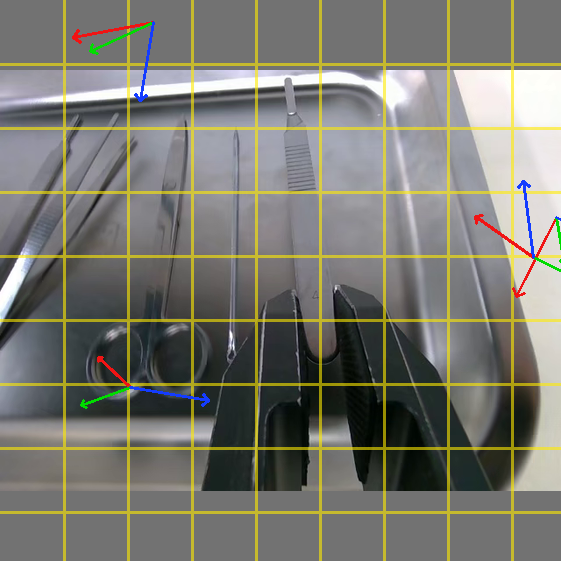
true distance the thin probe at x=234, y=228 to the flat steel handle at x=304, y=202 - 0.031 m
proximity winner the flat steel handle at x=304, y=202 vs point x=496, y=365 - point x=496, y=365
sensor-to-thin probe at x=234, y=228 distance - 0.135 m
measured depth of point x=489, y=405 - 0.091 m
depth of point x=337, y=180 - 0.143 m
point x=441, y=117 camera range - 0.138 m
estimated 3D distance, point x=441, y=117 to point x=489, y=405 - 0.111 m
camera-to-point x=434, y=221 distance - 0.124 m
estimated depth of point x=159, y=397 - 0.107 m
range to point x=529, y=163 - 0.138 m
